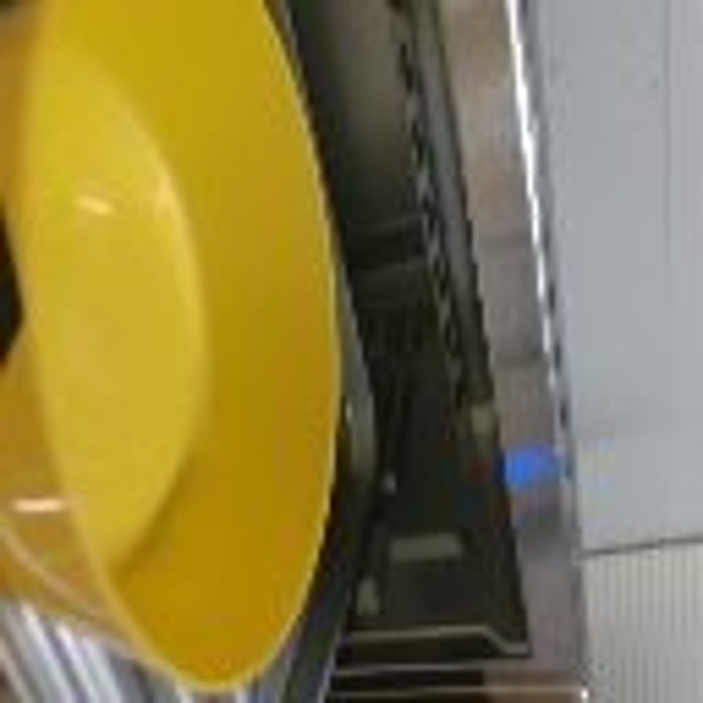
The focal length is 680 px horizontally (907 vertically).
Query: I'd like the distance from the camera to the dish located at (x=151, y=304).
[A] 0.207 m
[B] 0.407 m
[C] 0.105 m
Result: [A] 0.207 m
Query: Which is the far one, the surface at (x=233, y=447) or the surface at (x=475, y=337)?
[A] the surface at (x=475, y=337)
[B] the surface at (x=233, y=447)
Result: [A] the surface at (x=475, y=337)
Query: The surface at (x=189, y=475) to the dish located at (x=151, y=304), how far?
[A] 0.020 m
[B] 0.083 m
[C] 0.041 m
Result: [C] 0.041 m
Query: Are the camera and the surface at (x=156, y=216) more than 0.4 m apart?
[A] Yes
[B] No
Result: [B] No
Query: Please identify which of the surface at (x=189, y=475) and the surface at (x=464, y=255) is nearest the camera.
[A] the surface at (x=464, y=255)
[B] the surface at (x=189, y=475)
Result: [B] the surface at (x=189, y=475)
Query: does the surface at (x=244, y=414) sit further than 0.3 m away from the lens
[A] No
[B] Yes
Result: [A] No
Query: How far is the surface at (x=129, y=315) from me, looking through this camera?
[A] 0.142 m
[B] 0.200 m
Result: [B] 0.200 m
